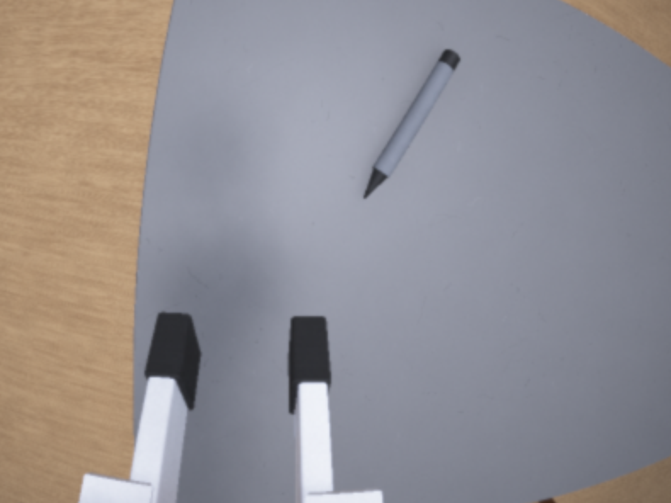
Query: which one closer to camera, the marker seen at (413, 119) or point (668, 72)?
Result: The marker seen at (413, 119)
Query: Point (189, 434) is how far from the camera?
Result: 34.4 cm
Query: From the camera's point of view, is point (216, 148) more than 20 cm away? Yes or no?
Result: Yes
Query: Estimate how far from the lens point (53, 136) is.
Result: 80.1 cm
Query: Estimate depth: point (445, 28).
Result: 29.1 cm
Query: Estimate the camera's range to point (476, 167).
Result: 32.4 cm
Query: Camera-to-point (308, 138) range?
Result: 29.5 cm
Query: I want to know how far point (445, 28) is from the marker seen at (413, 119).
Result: 9.3 cm
